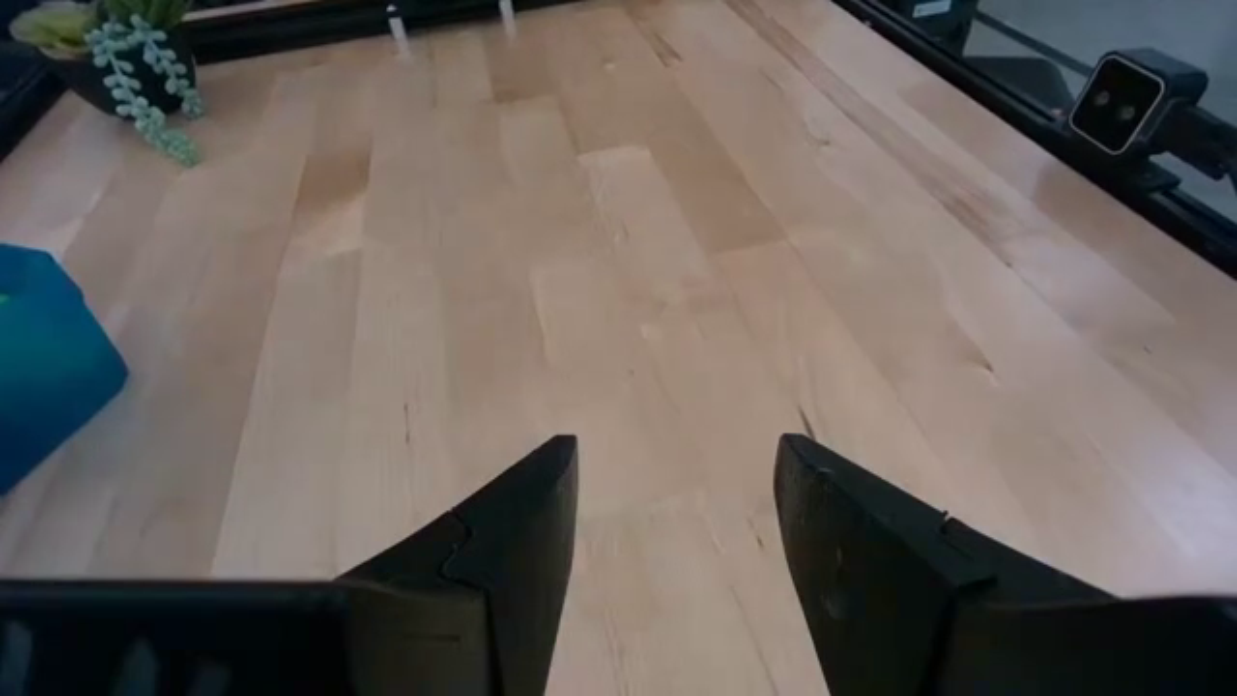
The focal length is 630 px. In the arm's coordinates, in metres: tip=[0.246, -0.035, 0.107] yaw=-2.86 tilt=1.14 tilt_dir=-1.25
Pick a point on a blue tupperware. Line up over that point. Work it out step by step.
Blue tupperware: at (62, 366)
Going straight down, the gripper lands at: (690, 688)
Offset right in the picture ≈ -0.266 m
Offset up in the picture ≈ 0.127 m
Picture right, in the arm's axes = (cos(yaw), sin(yaw)) = (cos(-2.86), sin(-2.86)) = (-0.961, -0.278)
Picture up, in the arm's axes = (-sin(yaw), cos(yaw)) = (0.278, -0.961)
Move = offset right × picture right + offset up × picture up = -0.266 × (-0.961, -0.278) + 0.127 × (0.278, -0.961) = (0.291, -0.048) m
New position = tip + move = (0.246, -0.035) + (0.291, -0.048) = (0.537, -0.083) m
Length of the move = √(0.291² + (-0.048)²) = 0.295 m
Lined up already (within 0.02 m)? 0.295 ≥ 0.02, so no
